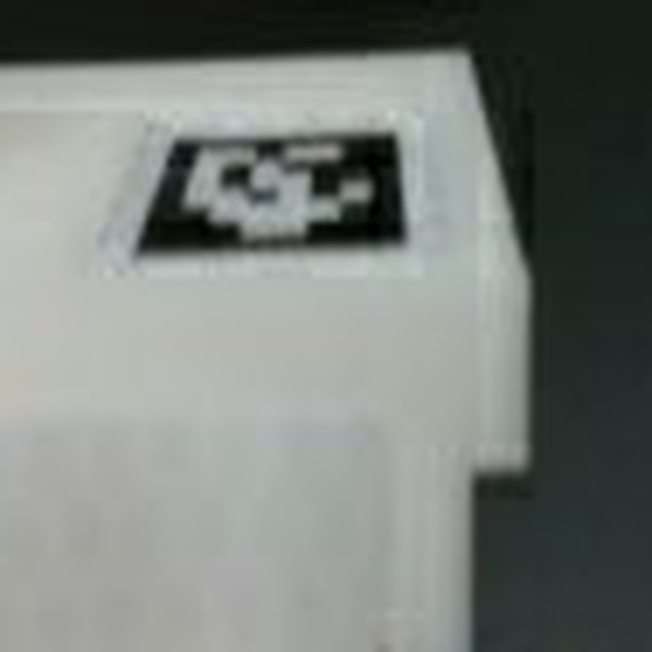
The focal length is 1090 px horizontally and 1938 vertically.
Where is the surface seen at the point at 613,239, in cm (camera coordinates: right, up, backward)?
(3.8, 0.6, -14.2)

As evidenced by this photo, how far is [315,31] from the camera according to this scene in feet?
0.457

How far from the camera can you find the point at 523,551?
0.146 metres

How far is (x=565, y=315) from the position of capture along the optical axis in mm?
143

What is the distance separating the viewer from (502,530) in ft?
0.479

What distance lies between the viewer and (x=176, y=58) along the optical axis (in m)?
0.140

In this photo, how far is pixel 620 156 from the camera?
0.140m

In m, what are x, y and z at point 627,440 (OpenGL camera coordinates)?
(0.040, -0.009, -0.145)

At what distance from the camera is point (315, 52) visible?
0.458 feet

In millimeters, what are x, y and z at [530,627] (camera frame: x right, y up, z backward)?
(28, -23, -148)

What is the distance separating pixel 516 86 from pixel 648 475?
3.4cm

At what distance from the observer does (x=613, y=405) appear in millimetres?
144

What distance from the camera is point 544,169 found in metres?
0.141
